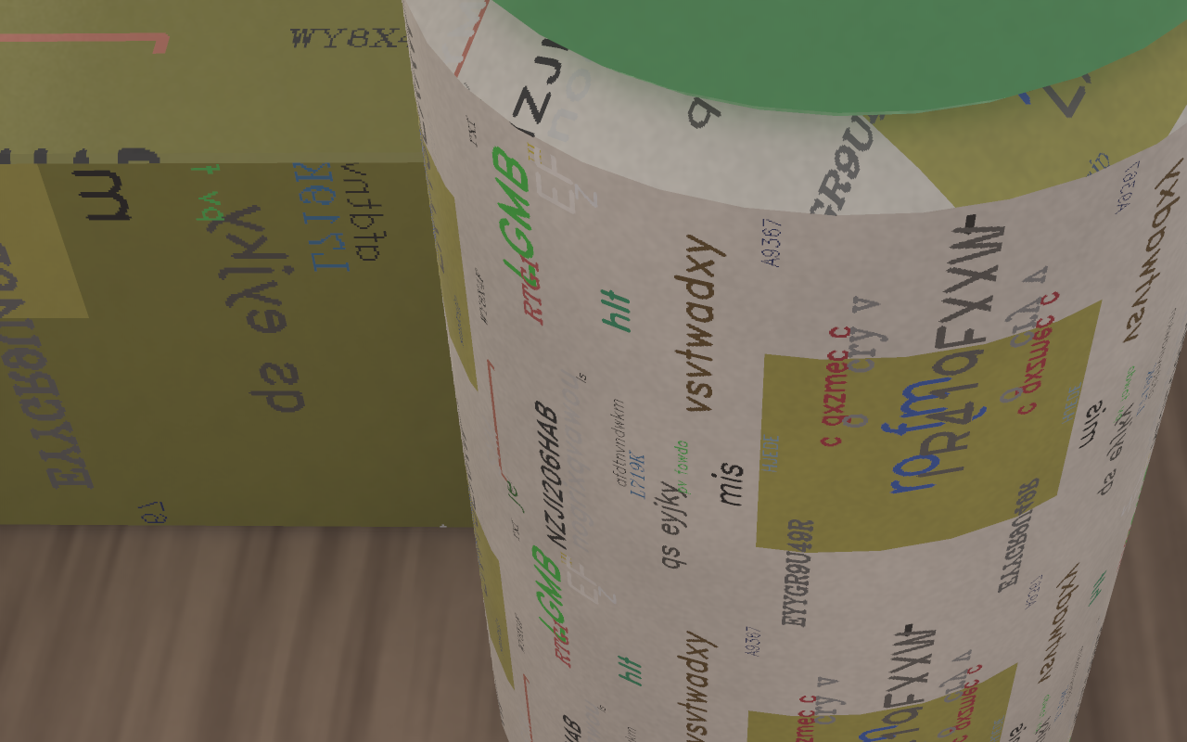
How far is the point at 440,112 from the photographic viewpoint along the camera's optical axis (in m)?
0.155

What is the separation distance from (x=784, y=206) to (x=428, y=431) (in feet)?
0.391

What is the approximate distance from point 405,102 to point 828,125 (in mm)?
93

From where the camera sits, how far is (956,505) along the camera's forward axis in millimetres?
163

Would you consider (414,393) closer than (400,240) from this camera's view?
No

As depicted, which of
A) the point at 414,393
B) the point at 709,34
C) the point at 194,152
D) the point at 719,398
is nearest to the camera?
the point at 709,34

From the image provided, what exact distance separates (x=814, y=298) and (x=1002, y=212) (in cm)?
1.5

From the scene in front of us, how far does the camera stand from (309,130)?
0.713 feet

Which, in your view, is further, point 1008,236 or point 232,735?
point 232,735

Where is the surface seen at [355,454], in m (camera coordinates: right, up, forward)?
(-0.031, -0.011, 0.253)

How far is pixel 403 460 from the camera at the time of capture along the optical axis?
0.254 meters

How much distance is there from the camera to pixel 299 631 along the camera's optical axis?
256 mm

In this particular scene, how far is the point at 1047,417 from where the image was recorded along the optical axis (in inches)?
6.27

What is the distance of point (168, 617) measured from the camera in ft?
0.846

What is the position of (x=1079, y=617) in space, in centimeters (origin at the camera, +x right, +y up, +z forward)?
(4.9, -2.5, 19.4)

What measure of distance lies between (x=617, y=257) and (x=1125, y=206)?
0.038 metres

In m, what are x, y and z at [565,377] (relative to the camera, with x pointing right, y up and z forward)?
(-0.002, -0.001, 0.162)

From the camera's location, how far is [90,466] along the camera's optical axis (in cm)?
25.7

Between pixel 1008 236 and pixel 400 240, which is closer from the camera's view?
pixel 1008 236

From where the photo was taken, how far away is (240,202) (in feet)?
0.721

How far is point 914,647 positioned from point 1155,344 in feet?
0.120

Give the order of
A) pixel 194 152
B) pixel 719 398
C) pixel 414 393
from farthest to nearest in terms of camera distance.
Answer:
1. pixel 414 393
2. pixel 194 152
3. pixel 719 398

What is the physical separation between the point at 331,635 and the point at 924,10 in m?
0.152
